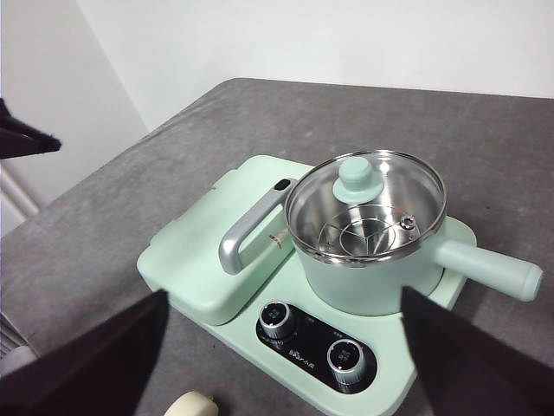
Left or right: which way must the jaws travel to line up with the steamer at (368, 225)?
right
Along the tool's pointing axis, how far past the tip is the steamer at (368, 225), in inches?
approx. 10.1 in
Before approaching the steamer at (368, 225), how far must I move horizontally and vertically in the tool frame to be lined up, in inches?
right: 3.3 in, down: 3.5 in
